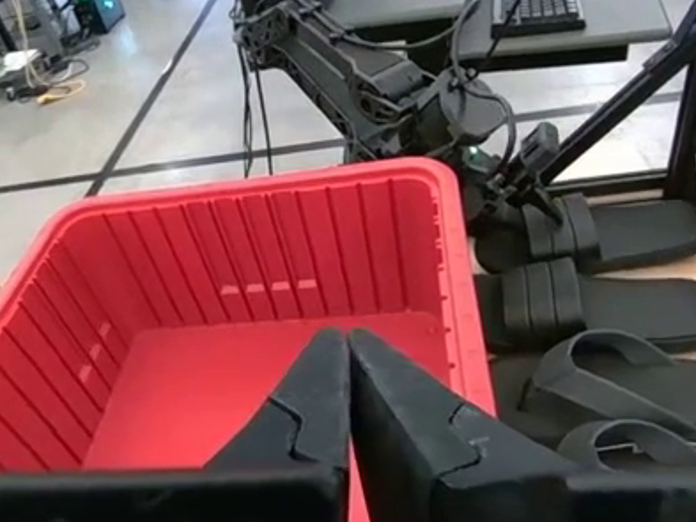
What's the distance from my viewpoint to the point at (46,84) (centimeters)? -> 397 centimeters.
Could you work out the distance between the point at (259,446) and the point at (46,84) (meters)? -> 4.68 meters.
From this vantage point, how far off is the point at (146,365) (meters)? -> 0.69 meters.
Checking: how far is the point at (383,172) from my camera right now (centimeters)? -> 58 centimeters.
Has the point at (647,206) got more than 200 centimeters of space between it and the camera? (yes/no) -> No.
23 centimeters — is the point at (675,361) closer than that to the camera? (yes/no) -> No.
